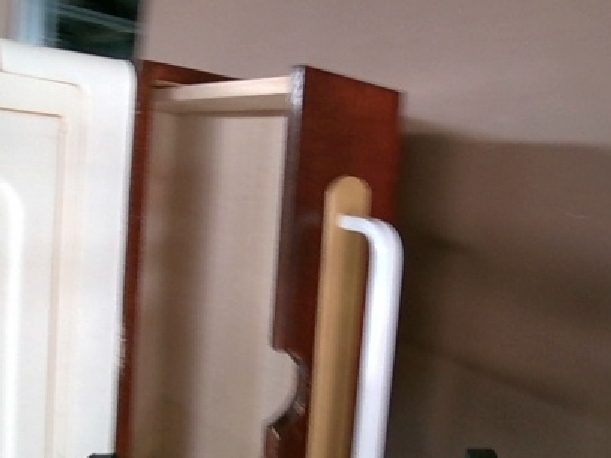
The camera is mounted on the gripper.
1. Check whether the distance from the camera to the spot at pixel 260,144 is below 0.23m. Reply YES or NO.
NO.
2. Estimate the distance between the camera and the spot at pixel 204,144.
Approximately 0.435m.
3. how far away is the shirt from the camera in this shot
No shirt visible.
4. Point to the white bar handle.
376,373
